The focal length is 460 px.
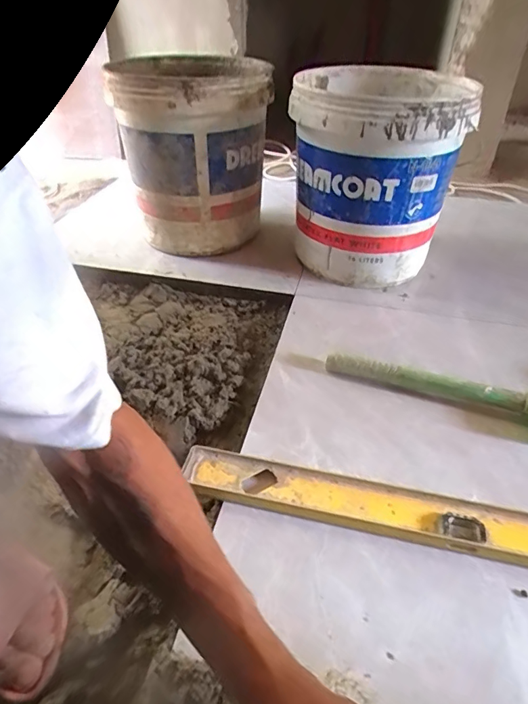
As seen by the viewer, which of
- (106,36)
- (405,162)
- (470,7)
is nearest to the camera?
(405,162)

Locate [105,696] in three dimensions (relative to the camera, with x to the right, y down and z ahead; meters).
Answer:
(-0.136, 0.297, 0.393)

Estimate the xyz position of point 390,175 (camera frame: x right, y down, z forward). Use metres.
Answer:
(0.199, -0.276, 0.715)

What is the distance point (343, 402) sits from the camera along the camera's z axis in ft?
2.089

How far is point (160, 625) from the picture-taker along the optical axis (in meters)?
0.444

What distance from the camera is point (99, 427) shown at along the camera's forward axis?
308 mm

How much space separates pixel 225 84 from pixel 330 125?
196 mm

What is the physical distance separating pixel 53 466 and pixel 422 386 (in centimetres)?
48.3

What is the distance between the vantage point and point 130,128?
82.0 centimetres

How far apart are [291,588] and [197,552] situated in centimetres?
18.3

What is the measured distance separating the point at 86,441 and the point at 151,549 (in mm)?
84

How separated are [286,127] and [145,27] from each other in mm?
534

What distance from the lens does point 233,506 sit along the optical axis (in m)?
0.501

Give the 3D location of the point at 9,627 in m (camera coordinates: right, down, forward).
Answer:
(-0.237, 0.257, 0.426)

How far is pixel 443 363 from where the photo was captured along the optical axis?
73.8 centimetres

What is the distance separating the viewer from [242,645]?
268 millimetres

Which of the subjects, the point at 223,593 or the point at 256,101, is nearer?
the point at 223,593

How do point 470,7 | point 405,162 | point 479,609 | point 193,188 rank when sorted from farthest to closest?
point 470,7 > point 193,188 > point 405,162 > point 479,609

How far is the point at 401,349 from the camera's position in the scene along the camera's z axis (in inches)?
30.17

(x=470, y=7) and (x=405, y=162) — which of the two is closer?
(x=405, y=162)

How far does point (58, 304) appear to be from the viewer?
0.926 feet

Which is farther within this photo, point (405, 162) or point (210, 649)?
point (405, 162)

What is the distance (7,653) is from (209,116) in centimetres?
76.7
